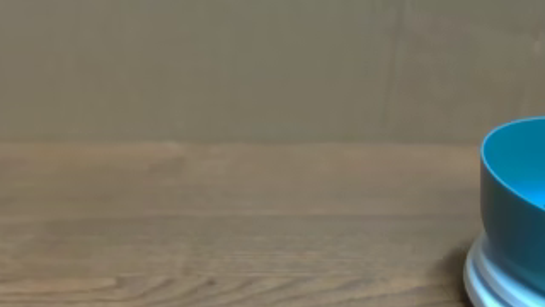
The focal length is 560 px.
Which is the closer of the two, the surface at [75, 254] or the surface at [499, 198]? The surface at [499, 198]
Which is the closer of the two, the surface at [544, 246] or the surface at [261, 55]? The surface at [544, 246]
Which is the closer of the two, the surface at [68, 179] or the surface at [351, 145]? The surface at [68, 179]
Estimate the camera's range to the brown wall @ [133, 7]. In mm, please. Spell it out. Five hundred sixty-four millimetres
At what distance from the camera does the surface at [280, 171] appear, in mm? Spell it out. Five hundred fifty-six millimetres
